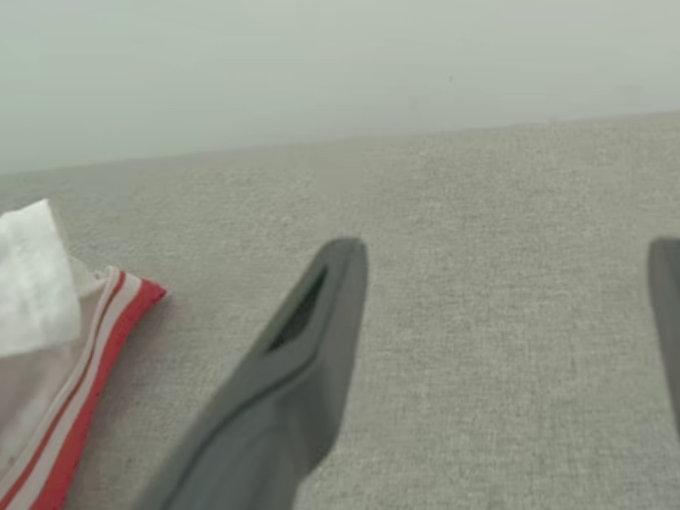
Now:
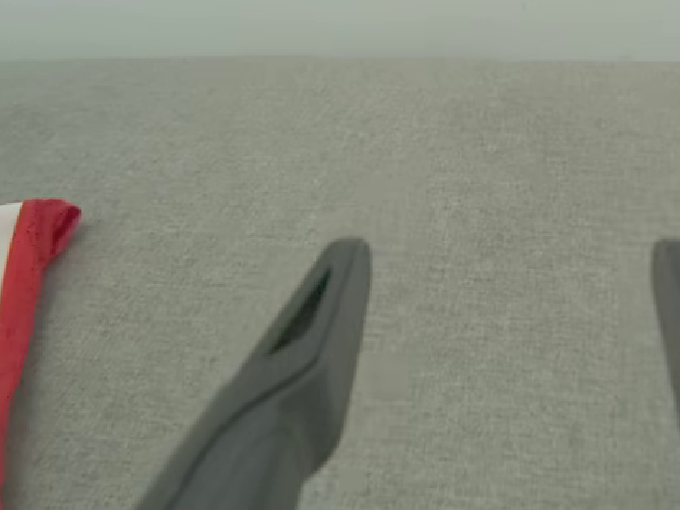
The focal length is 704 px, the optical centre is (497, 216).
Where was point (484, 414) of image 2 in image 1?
[401, 485]
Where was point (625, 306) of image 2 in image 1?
[541, 360]
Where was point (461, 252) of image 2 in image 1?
[380, 324]
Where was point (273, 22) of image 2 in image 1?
[210, 119]
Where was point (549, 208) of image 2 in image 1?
[467, 271]
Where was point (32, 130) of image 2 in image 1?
out of view
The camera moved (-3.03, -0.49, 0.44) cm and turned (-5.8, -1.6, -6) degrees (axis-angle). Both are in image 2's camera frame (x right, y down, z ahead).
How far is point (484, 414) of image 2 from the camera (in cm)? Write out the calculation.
Match in image 1: (401, 485)
Lens distortion: small
Without the rotation = (401, 485) rotated by (5.8, 1.6, 6) degrees = (401, 395)
Parallax in x = 401 − 484 = -83 px
Pixels from centre = 401 − 497 = -96 px
Depth = (focal length × move right − pixels from centre × move ahead) / parallax = (704 × (-3.03) − (-96) × 0.44) / (-83) = (-2133.12 − (-42.24)) / (-83) = -2090.88 / (-83) = 25.2 cm
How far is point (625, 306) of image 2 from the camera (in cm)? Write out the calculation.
Match in image 1: (541, 360)
Lens distortion: small
Without the rotation = (541, 360) rotated by (5.8, 1.6, 6) degrees = (549, 292)
Parallax in x = 549 − 625 = -76 px
Pixels from centre = 549 − 497 = 52 px
Depth = (focal length × move right − pixels from centre × move ahead) / parallax = (704 × (-3.03) − 52 × 0.44) / (-76) = (-2133.12 − 22.88) / (-76) = -2156 / (-76) = 28.4 cm
